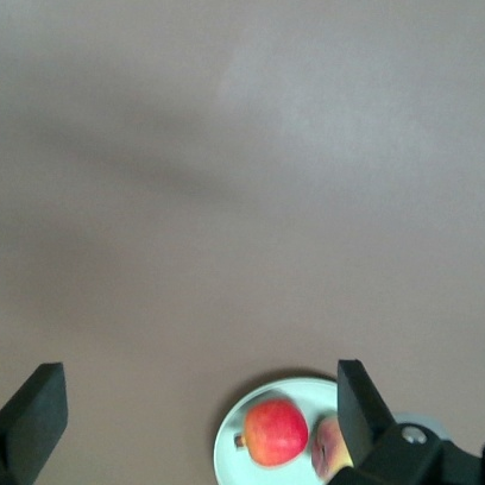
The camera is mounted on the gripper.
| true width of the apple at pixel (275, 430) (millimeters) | 71 |
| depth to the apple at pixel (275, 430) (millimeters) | 502 |
